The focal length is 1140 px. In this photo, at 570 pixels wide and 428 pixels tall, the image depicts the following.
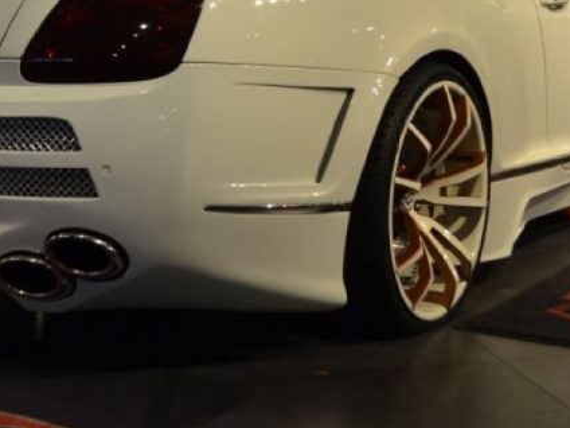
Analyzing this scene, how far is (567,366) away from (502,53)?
92cm

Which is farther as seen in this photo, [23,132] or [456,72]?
[456,72]

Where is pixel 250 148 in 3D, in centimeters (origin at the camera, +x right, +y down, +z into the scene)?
(-7, -13, 236)

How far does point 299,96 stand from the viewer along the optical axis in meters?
2.43

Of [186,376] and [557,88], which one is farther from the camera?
[557,88]

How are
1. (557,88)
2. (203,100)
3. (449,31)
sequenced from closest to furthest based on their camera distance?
(203,100) < (449,31) < (557,88)

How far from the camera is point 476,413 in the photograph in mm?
2395

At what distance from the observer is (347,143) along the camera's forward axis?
2.53m

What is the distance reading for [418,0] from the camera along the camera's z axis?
2767mm

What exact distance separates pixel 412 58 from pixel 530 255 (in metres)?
1.40

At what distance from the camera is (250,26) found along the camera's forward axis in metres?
2.33

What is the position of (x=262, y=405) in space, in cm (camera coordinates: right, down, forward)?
(-5, 40, 241)

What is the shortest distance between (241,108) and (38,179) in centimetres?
44

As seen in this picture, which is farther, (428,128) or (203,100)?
(428,128)

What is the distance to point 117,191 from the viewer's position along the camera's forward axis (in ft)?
7.36

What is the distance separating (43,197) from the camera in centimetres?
228

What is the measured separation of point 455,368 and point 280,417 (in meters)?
0.53

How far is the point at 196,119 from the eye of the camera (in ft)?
7.38

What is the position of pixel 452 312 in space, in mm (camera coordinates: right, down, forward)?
(438, 258, 3059)

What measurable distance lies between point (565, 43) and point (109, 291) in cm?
185

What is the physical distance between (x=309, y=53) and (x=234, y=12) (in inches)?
8.4

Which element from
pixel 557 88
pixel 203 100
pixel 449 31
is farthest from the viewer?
pixel 557 88

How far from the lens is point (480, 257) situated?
315 cm
